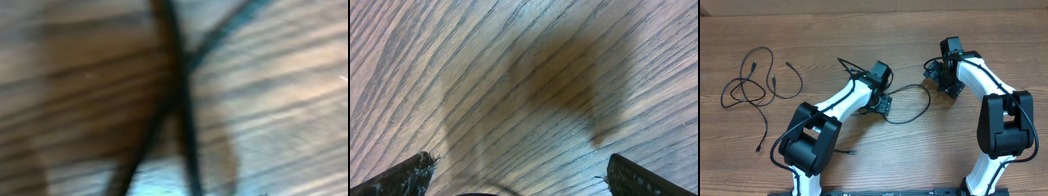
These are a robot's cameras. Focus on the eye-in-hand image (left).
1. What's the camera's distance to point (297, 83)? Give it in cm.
9.9 centimeters
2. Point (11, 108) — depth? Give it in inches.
3.3 inches
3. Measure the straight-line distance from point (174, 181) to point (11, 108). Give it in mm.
60 millimeters
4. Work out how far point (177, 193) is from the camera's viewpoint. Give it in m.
0.102 meters
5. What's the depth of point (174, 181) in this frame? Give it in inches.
4.0 inches
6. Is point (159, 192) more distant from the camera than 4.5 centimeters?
Yep
